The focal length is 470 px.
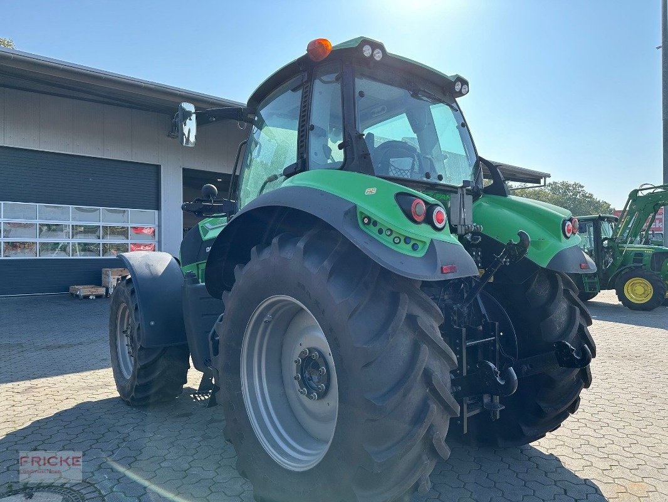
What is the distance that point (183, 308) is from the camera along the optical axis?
3572mm

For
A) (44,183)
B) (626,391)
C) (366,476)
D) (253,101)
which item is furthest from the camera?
(44,183)

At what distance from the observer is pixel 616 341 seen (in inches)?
289

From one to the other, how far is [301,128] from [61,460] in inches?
102

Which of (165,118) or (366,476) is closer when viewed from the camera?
(366,476)

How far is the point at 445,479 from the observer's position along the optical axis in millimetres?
2740

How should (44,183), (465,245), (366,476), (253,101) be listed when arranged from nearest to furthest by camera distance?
(366,476) → (465,245) → (253,101) → (44,183)

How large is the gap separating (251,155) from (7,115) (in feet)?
38.5

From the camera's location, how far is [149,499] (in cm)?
255

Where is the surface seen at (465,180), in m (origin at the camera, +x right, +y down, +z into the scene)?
(0.86, -0.46, 3.10)

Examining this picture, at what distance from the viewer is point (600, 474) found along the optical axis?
2.83 m

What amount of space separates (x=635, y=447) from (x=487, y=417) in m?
1.11

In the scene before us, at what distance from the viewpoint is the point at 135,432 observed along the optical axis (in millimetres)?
3506

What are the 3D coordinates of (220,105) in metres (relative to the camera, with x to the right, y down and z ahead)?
(-3.01, -3.84, 12.48)

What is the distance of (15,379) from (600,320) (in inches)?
389

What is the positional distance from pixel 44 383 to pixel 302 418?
3.60m

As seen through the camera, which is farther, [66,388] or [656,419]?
[66,388]

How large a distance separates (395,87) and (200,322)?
2134mm

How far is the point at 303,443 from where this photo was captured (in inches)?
99.6

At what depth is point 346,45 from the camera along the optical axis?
2689 millimetres

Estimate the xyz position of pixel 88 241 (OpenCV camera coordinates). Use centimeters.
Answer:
(-713, -26, 1370)

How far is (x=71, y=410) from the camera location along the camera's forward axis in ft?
13.1

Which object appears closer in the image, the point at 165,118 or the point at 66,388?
the point at 66,388
